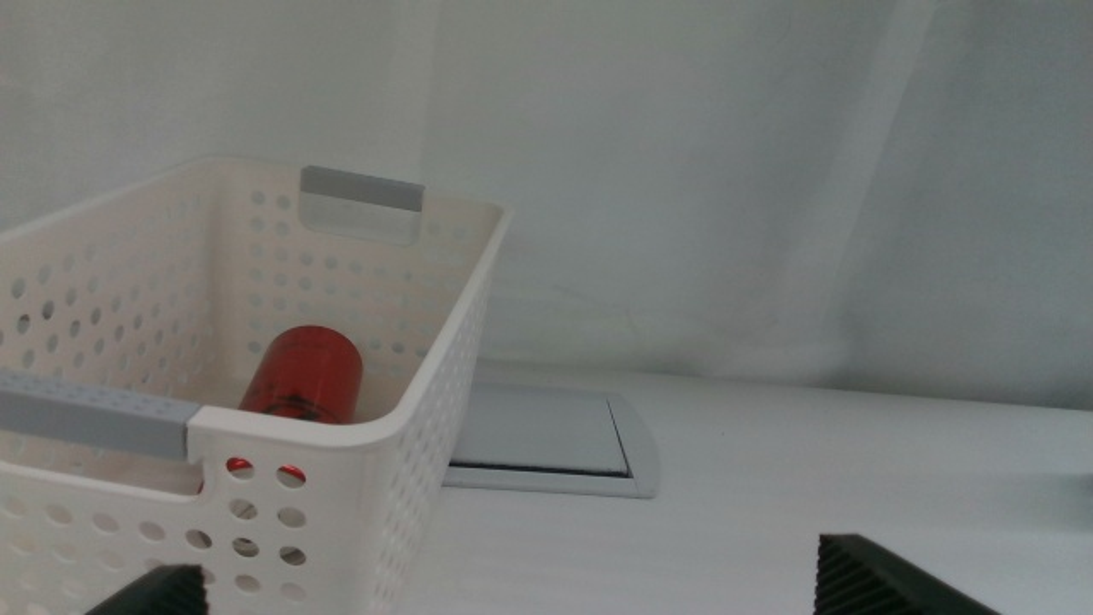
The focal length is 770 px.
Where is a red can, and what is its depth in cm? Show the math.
Pixel: (304, 383)
Edges: (260, 364), (361, 381)
Size in the image = sqrt((361 - 260)^2 + (381 - 364)^2) = 102 px
Real size: about 5.3 cm
Depth = focal length * real size / size in the image = 770 * 5.3 / 102 = 40.0 cm
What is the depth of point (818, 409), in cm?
53.4
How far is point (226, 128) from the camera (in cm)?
48.5
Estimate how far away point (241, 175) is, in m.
0.444
